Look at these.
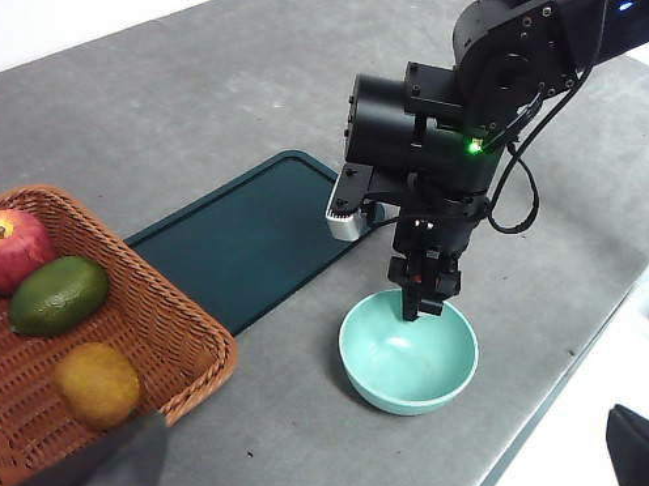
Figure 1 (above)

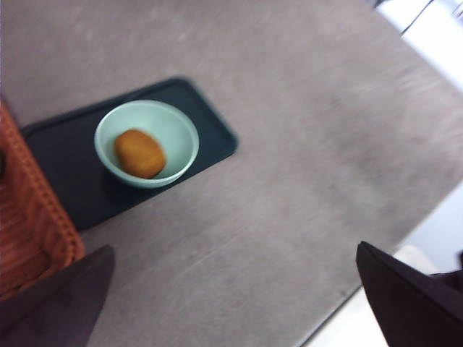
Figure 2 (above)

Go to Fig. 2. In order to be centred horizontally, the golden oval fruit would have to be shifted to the right.
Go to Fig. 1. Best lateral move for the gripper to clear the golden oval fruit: right.
